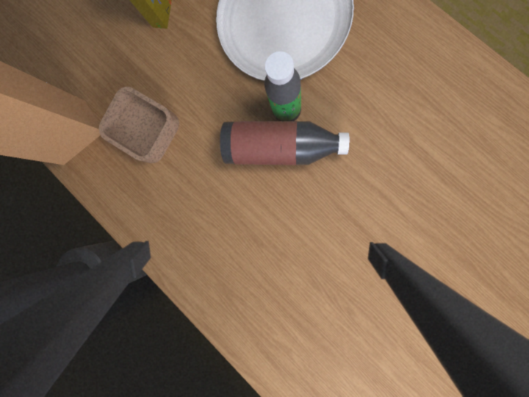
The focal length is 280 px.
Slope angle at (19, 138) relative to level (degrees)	90°
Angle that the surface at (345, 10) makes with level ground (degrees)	25°
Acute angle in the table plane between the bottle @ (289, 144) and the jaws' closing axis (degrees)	2°
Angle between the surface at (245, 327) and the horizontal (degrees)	0°
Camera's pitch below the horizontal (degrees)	82°
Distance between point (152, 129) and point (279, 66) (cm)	25.7 cm
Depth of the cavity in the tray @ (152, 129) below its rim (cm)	2.3 cm
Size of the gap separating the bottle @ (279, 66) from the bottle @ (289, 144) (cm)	0.6 cm
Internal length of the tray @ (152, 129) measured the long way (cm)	9.0 cm
